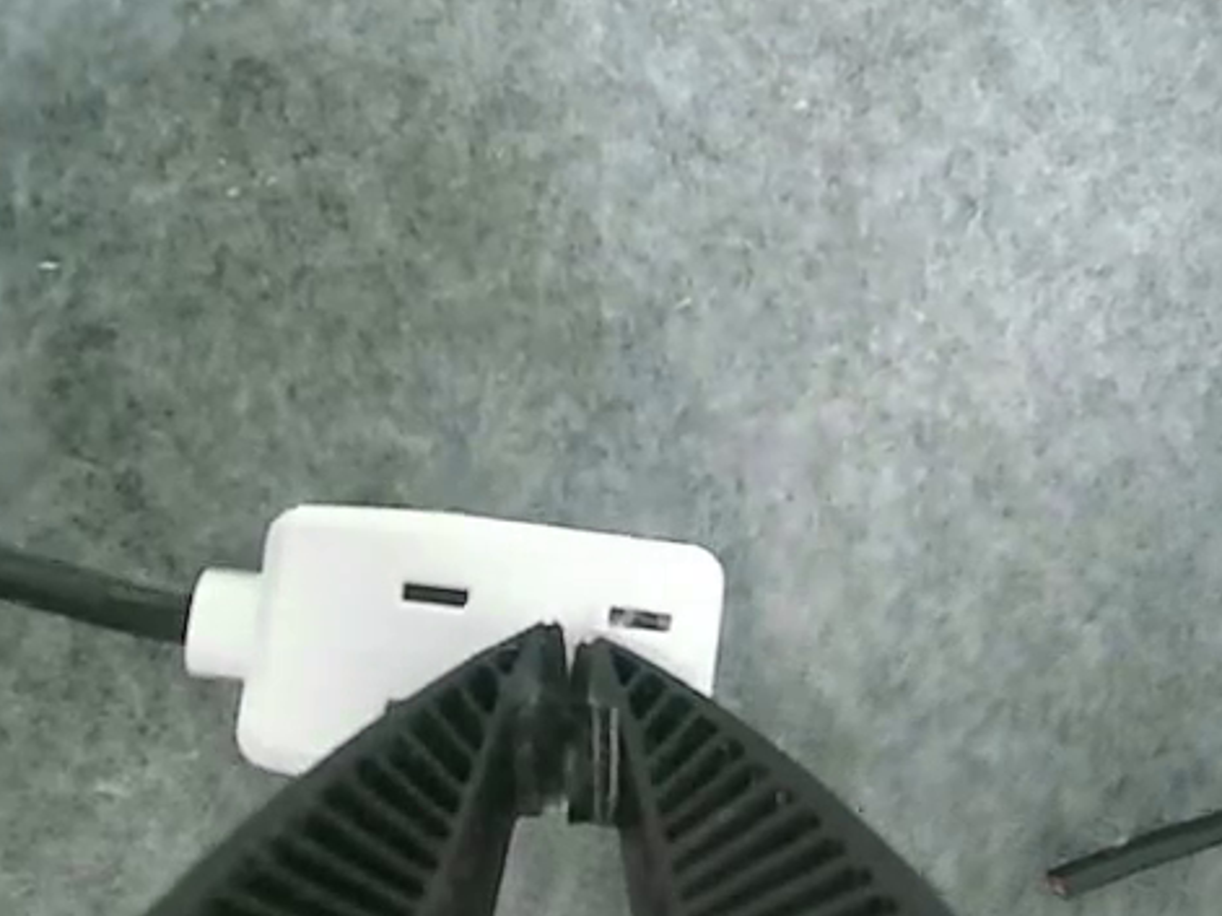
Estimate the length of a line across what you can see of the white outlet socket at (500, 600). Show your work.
Physical size ≈ 6.2 cm
Opposite edges: (184, 661), (717, 559)
Size in the image = √((717 - 184)² + (661 - 559)²) = 543 px
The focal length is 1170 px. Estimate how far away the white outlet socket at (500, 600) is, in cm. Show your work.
Distance from the camera = focal length · physical size / size in the image = 1170 · 6.2 / 543 = 13.4 cm
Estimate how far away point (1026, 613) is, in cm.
15.4
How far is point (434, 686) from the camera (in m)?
0.114
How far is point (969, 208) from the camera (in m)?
0.158
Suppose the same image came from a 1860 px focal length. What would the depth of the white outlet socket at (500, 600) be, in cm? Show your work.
Distance from the camera = focal length · physical size / size in the image = 1860 · 6.2 / 543 = 21.2 cm
